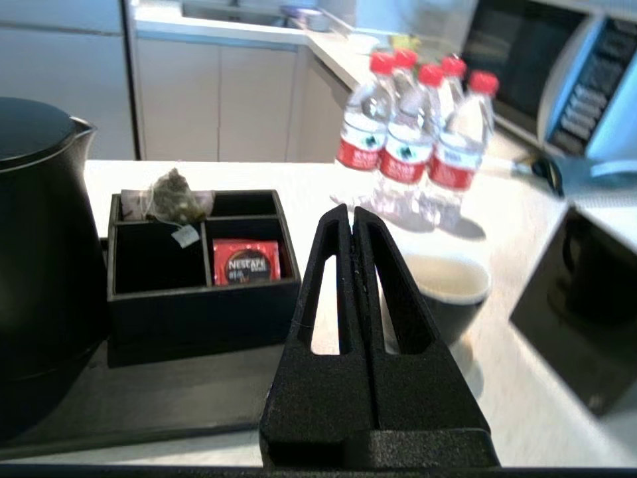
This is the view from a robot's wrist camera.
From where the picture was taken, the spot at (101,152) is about 2084mm away.
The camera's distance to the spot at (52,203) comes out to 301mm.
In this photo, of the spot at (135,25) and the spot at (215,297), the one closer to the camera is the spot at (215,297).
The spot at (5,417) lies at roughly 316mm from the camera.
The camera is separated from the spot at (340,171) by 634mm.
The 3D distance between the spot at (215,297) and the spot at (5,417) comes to 177mm.
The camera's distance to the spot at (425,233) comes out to 617mm.
